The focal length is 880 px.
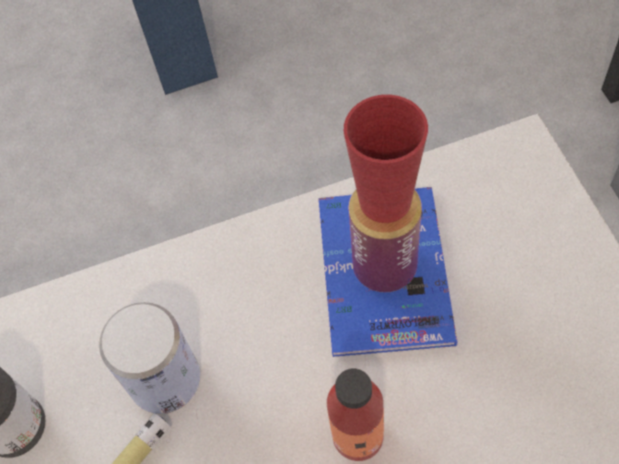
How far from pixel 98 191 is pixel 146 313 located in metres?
1.328

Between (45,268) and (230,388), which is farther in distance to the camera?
(45,268)

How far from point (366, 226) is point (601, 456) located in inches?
11.82

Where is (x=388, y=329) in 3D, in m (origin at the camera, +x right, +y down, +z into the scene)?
(0.078, 0.096, 0.871)

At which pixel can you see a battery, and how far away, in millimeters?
(144,441), 824 millimeters

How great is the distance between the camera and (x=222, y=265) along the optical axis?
932mm

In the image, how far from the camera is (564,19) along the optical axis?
7.220 ft

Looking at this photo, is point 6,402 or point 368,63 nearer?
point 6,402

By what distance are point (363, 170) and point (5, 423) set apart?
39.6 cm

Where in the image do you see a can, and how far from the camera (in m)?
[384, 248], 0.802 m

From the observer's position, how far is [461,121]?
6.814 ft

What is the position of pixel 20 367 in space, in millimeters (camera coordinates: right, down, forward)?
(-298, 140, 891)

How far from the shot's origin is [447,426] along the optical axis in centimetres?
83.2

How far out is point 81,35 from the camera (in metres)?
2.303

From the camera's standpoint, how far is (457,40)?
2194mm

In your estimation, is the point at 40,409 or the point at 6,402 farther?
the point at 40,409

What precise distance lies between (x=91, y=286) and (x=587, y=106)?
1482 millimetres

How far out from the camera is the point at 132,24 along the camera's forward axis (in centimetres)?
230.7

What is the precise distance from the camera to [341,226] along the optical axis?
3.055 feet
